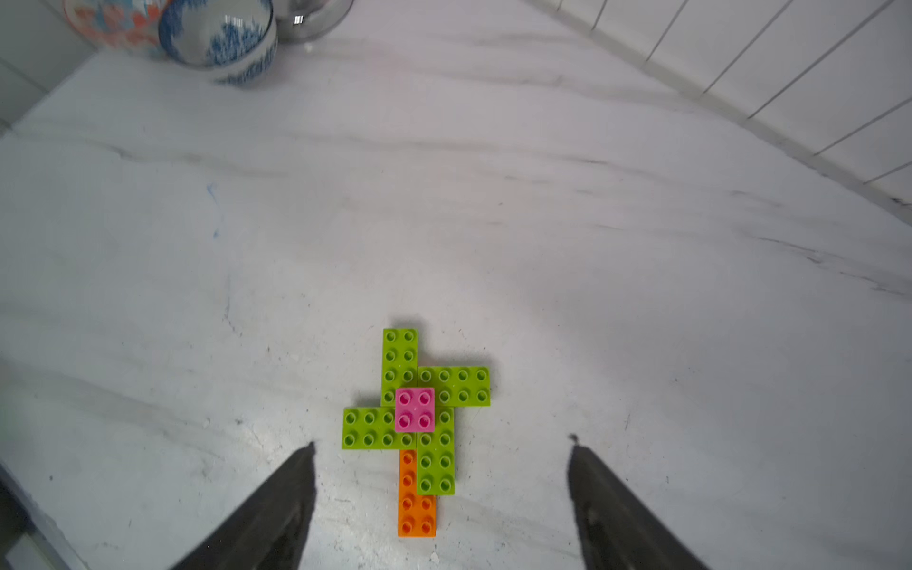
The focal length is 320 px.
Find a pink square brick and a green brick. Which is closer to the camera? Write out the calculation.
Pink square brick: at (413, 398), depth: about 26.1 cm
Green brick: at (400, 339), depth: about 29.0 cm
Depths: 26.1 < 29.0
Closer: pink square brick
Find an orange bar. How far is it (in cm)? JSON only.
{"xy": [416, 505], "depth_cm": 26.9}
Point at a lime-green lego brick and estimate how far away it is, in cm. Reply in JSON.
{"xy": [368, 424], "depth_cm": 27.4}
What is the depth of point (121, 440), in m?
0.29
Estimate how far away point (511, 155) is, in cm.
36.7
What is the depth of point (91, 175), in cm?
36.2
